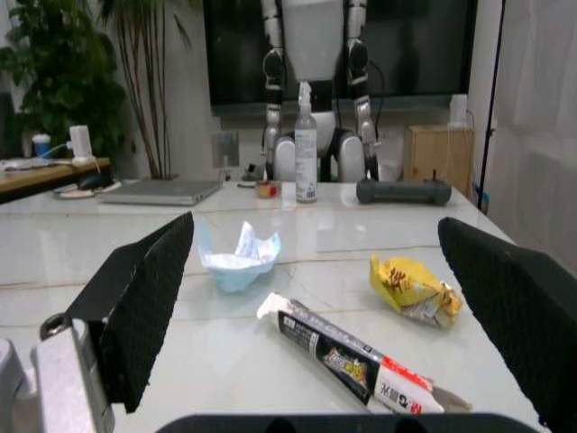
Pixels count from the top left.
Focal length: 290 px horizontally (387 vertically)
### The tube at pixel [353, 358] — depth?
Its depth is about 25 cm.

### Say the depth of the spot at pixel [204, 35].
About 252 cm from the camera.

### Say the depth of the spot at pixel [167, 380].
Approximately 28 cm.

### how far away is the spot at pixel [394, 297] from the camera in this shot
Somewhere near 35 cm.

